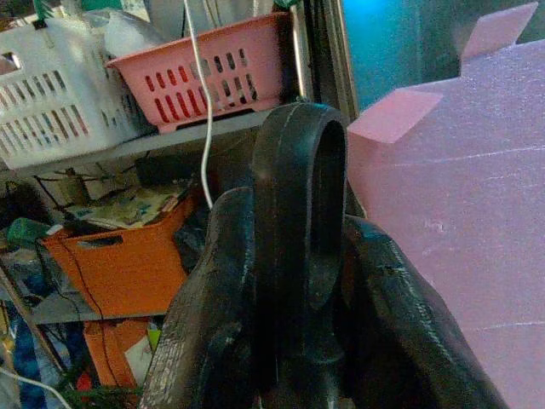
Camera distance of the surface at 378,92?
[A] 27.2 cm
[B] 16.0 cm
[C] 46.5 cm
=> A
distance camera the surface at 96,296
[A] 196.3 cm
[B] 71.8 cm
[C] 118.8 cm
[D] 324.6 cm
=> B
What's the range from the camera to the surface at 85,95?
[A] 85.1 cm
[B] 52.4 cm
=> B
